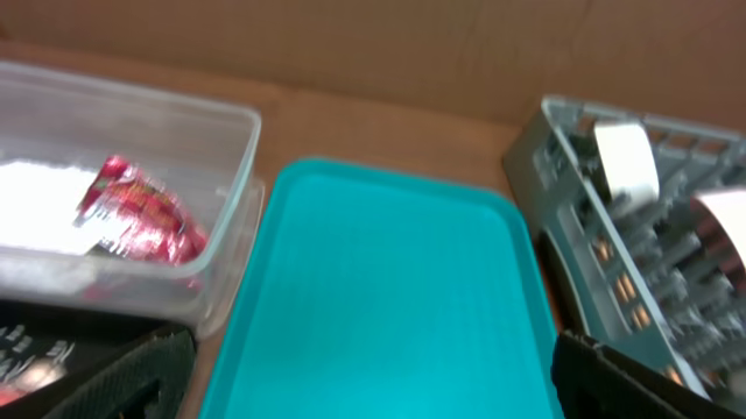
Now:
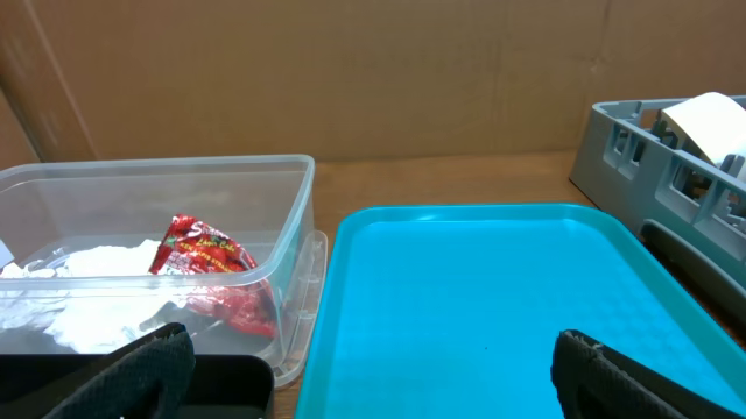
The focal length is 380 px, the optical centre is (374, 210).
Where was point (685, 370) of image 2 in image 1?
[520, 362]
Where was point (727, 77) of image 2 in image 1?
[667, 97]
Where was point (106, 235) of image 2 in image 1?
[21, 135]
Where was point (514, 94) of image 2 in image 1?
[480, 61]
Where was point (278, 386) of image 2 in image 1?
[201, 339]
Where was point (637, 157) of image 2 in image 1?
[558, 170]
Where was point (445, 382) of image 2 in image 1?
[343, 349]
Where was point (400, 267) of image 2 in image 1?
[328, 230]
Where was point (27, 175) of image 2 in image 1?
out of view
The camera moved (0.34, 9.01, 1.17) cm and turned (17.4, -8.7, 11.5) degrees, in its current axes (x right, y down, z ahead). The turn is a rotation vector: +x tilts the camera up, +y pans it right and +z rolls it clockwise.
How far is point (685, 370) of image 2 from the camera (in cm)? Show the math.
In image 1: (520, 362)
Lens distortion: small
Corrected for the turn = (520, 362) rotated by (-17.4, 8.7, -11.5) degrees = (678, 490)
Disparity in y = 490 - 370 = 120 px
Pixels from centre = 490 - 210 = 280 px
Depth = (focal length * move down - pixels from centre * move ahead) / disparity = (380 * 9.01 - 280 * 1.17) / 120 = (3423.8 - 327.6) / 120 = 3096.2 / 120 = 25.8 cm
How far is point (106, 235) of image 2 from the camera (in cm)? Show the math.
In image 1: (21, 135)
Lens distortion: small
Corrected for the turn = (21, 135) rotated by (-17.4, 8.7, -11.5) degrees = (116, 312)
Disparity in y = 312 - 235 = 77 px
Pixels from centre = 312 - 210 = 102 px
Depth = (focal length * move down - pixels from centre * move ahead) / disparity = (380 * 9.01 - 102 * 1.17) / 77 = (3423.8 - 119.34) / 77 = 3304.46 / 77 = 42.9 cm
